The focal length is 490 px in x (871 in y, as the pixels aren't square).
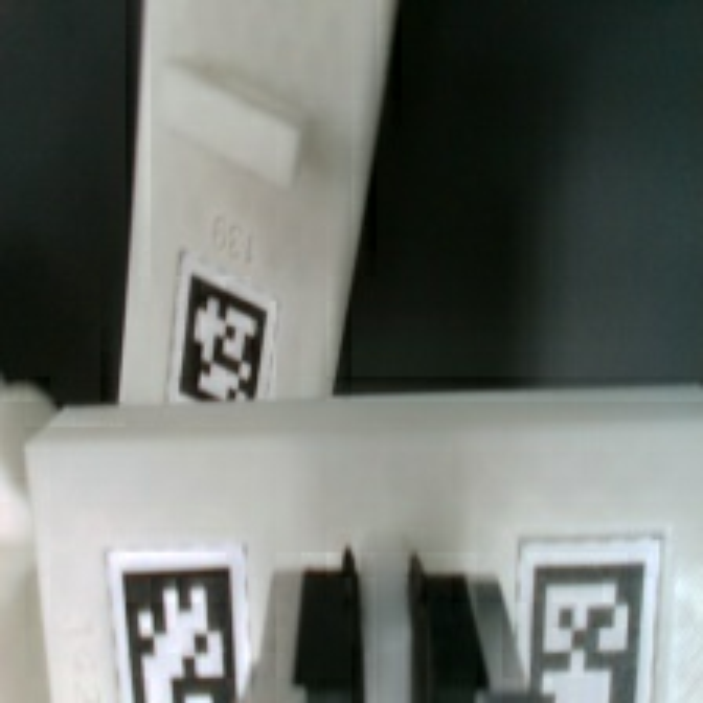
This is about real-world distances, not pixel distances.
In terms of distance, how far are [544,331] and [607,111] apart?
0.116 ft

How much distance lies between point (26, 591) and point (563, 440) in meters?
0.132

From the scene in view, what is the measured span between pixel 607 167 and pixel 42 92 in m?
0.148

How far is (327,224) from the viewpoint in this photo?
0.122 m

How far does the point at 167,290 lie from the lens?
0.127 meters

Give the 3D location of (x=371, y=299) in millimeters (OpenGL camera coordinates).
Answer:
(4, 7, -139)

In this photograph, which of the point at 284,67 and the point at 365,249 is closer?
the point at 284,67

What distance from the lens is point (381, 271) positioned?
0.137 meters

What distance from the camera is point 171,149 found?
12.0 centimetres

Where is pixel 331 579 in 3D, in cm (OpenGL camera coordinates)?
(-0.5, -2.7, -10.2)

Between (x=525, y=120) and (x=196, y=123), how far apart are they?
81 millimetres

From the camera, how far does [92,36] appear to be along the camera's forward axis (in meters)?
0.127

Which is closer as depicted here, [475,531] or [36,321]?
[475,531]

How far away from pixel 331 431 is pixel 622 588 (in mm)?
65

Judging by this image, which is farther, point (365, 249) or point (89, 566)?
point (365, 249)

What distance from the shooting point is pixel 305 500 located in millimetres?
107

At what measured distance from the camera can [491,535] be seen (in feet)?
0.349

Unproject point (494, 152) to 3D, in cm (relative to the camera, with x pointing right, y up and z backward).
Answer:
(3.6, 2.8, -12.9)

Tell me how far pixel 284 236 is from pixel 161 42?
37mm

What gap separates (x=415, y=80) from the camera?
0.126 metres

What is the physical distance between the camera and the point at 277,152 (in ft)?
0.330
